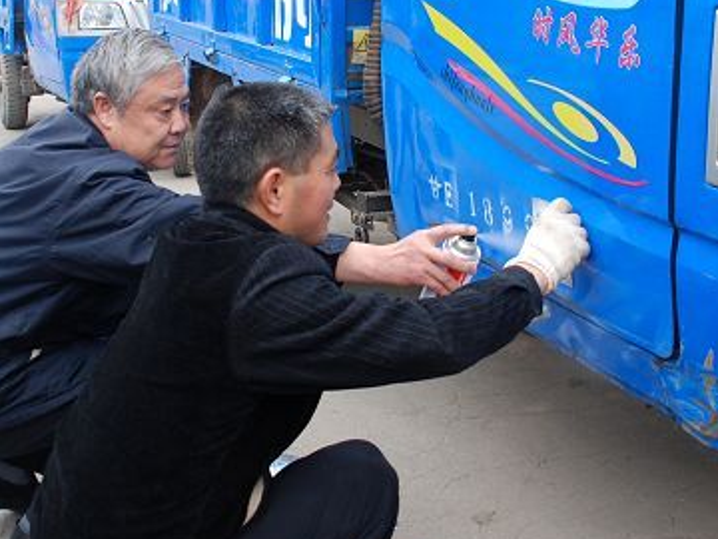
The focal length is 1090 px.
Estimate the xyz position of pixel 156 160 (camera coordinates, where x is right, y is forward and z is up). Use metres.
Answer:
(-0.47, 2.54, 0.25)

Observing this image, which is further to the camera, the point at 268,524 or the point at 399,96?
the point at 399,96

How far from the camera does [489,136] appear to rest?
2633 mm

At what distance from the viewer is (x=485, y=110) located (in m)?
2.63

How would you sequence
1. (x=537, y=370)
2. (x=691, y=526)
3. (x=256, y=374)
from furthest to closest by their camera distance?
(x=537, y=370), (x=691, y=526), (x=256, y=374)

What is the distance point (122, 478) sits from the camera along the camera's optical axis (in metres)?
1.91

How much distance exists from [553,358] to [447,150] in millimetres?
1600

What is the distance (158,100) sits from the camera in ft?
8.03

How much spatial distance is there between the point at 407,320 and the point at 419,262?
0.39 metres

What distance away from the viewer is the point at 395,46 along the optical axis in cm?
306

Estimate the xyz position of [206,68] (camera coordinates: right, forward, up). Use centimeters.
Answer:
(-80, 574, 106)

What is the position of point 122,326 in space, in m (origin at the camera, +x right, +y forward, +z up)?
(-0.42, 1.97, -0.10)

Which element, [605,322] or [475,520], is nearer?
[605,322]

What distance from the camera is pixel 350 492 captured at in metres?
2.15

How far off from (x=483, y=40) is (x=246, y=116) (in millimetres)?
886

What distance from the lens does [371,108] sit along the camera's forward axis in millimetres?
3538

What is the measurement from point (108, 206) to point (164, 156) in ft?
0.93

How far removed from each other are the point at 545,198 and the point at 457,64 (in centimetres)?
50

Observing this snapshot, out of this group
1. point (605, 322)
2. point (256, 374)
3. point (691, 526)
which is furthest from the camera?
point (691, 526)

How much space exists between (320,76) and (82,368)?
1.58m

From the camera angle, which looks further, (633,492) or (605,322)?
(633,492)

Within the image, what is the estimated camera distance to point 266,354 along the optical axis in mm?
1789

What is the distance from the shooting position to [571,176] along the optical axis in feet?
7.64
